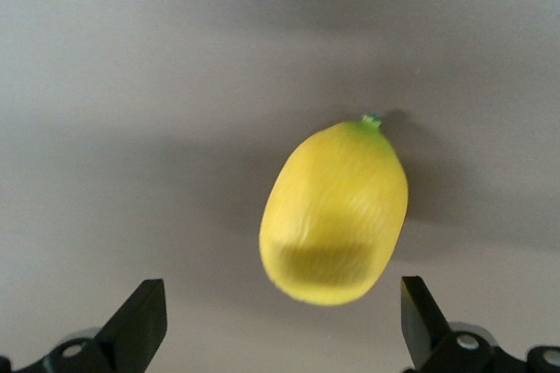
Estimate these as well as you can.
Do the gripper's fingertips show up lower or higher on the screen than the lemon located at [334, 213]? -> Lower.
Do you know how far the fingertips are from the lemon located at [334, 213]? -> Around 3.6 centimetres.
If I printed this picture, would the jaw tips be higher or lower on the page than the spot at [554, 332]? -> Higher.
